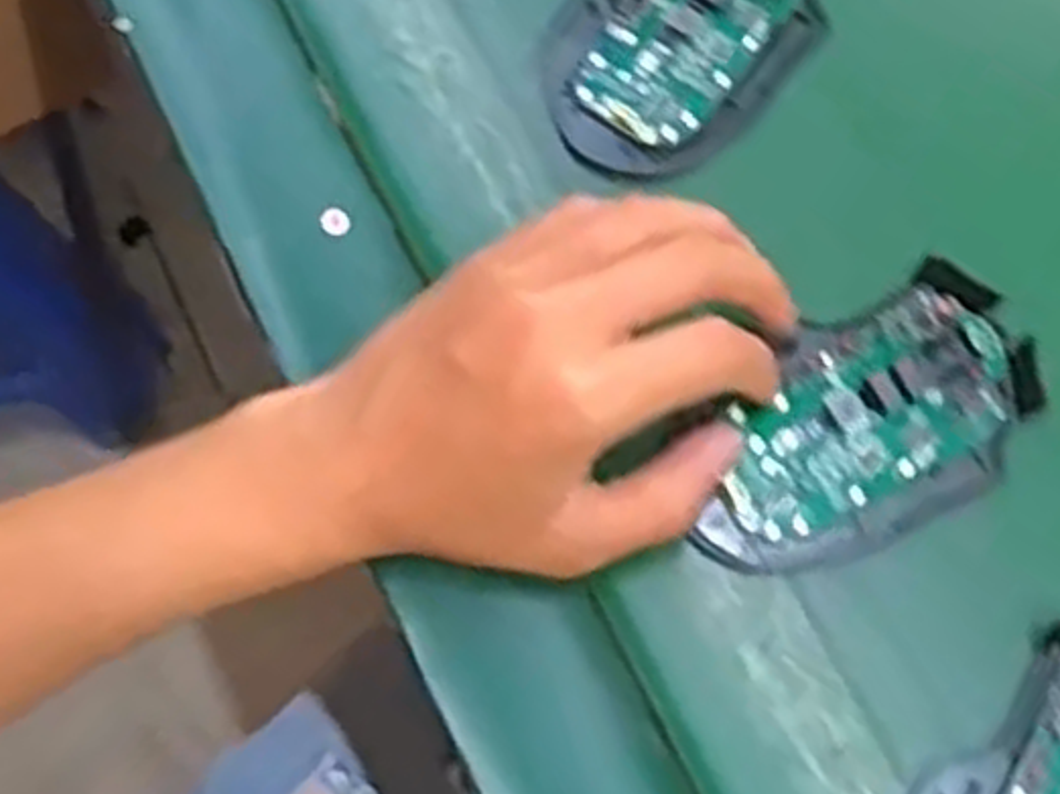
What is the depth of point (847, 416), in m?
0.406
